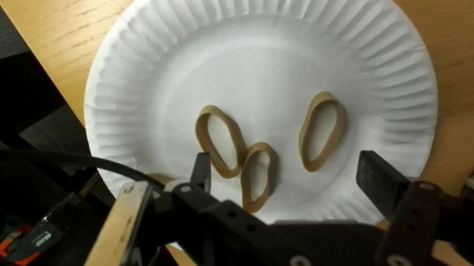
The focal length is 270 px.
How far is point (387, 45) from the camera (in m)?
0.159
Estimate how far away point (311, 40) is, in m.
0.161
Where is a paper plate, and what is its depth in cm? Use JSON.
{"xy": [242, 55], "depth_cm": 16.7}
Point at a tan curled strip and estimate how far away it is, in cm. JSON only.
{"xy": [323, 100], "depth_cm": 17.2}
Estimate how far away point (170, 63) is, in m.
0.167
